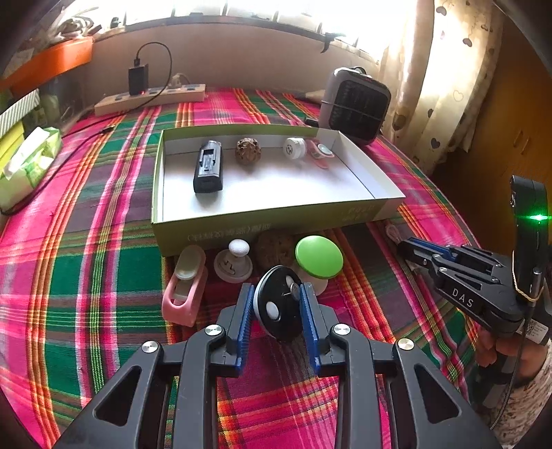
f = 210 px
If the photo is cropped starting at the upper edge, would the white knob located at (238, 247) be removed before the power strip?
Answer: no
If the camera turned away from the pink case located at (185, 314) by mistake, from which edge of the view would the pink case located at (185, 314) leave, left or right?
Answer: left
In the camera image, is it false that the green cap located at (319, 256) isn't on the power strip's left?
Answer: no
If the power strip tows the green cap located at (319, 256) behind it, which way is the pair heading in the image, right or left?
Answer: left
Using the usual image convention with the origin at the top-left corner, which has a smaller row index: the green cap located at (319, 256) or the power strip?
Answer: the power strip
